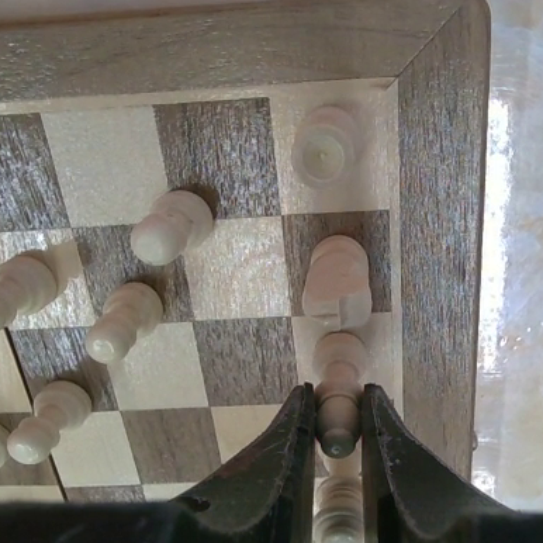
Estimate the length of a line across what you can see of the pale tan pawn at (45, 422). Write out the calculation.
Real size ≈ 2.8 cm
Edges: (12, 456), (80, 388)
Apparent size = √((80 - 12)² + (456 - 388)²) = 96 px
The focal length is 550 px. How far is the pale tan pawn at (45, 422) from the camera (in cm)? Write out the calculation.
Distance from the camera = focal length × real size / apparent size = 550 × 2.8 / 96 = 16.0 cm
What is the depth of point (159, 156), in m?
0.146
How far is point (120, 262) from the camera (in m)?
0.159
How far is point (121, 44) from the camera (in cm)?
13.5
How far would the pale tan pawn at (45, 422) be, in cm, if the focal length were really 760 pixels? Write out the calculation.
Distance from the camera = focal length × real size / apparent size = 760 × 2.8 / 96 = 22.2 cm
